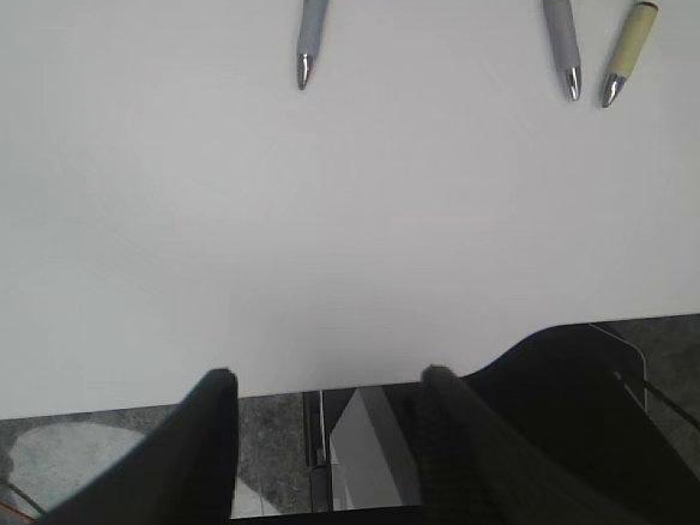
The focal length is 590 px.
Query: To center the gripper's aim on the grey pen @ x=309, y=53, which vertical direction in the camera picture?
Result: up
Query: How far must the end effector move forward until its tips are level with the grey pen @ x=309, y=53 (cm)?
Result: approximately 21.3 cm
